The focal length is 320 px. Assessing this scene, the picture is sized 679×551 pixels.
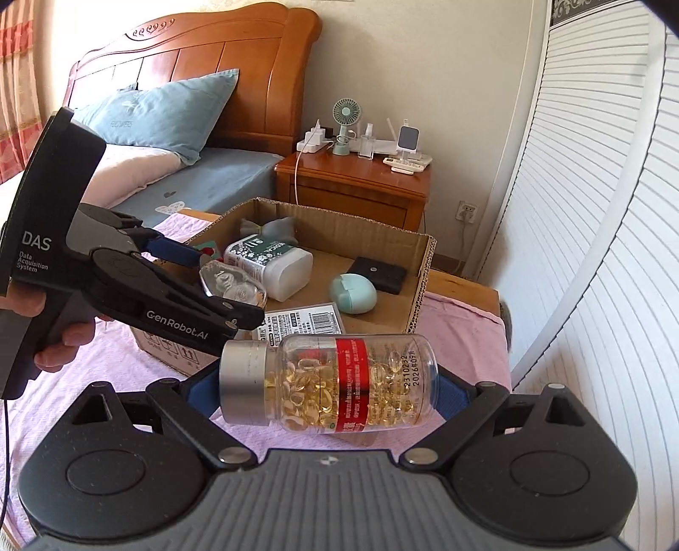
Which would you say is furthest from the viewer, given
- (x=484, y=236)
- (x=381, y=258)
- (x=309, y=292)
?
(x=484, y=236)

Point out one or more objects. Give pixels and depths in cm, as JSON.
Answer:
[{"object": "capsule bottle", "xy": [340, 386], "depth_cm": 10.4}, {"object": "pink cloth", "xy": [127, 373], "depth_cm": 26.5}]

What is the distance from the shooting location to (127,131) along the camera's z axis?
2.947 ft

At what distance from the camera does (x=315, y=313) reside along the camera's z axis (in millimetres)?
311

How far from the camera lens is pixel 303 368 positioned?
0.355ft

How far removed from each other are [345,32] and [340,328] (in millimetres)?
1196

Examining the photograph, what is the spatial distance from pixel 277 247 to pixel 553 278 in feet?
2.072

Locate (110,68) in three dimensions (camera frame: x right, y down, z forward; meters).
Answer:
(-1.219, -1.237, 1.087)

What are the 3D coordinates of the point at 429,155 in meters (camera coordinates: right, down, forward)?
(0.393, -0.538, 1.129)

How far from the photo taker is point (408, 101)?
1.021 m

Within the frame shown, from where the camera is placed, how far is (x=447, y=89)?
37.42 inches

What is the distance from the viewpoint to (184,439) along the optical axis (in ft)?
0.199

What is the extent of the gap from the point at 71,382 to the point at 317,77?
49.61 inches

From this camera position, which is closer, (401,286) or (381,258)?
(401,286)

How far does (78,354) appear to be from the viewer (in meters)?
0.270

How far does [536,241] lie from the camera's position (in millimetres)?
743

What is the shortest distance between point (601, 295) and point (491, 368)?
267 millimetres
